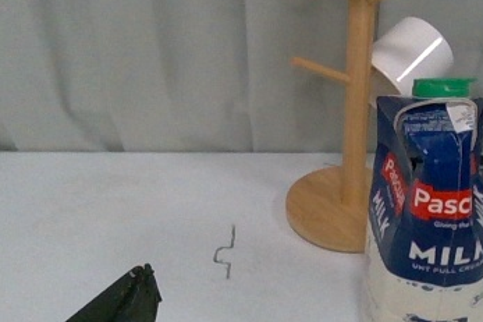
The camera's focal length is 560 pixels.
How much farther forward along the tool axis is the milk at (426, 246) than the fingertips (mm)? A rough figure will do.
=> about 144mm
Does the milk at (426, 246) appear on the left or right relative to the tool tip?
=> right
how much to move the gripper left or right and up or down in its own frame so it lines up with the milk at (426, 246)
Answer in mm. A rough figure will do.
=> right by 44mm / down by 112mm
